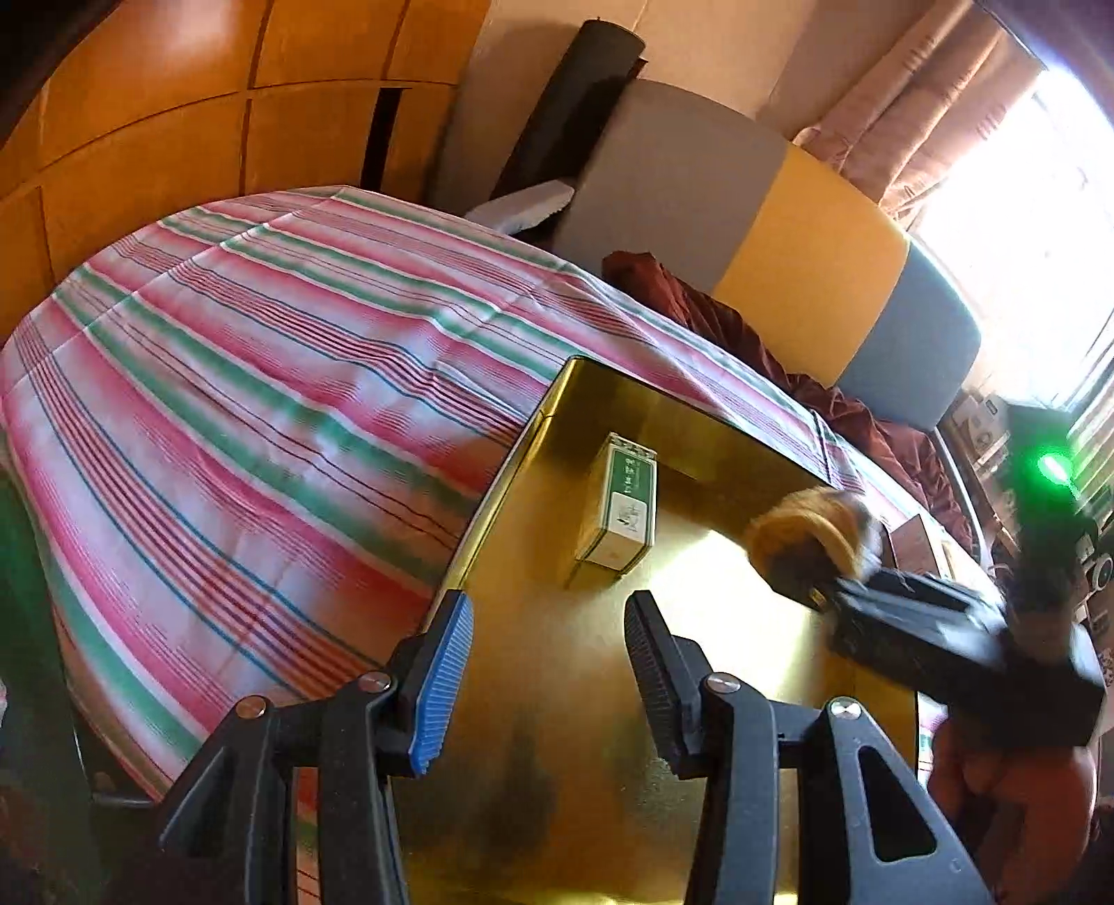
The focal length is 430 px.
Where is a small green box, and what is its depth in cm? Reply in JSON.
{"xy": [617, 535], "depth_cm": 19.2}
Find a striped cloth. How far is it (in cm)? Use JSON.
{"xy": [261, 416], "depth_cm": 21.0}
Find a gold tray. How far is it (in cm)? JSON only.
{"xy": [547, 796], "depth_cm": 14.4}
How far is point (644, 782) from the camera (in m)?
0.158
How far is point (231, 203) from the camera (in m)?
0.359
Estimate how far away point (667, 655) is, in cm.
8.8
